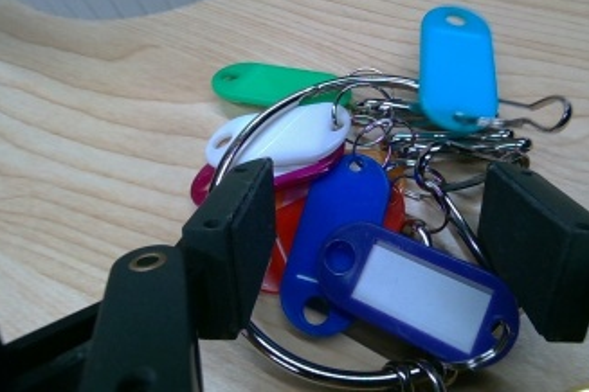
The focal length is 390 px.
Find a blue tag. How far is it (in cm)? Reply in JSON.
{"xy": [418, 292], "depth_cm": 9.1}
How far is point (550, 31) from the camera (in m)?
0.139
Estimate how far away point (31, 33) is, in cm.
16.0
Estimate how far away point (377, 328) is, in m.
0.100
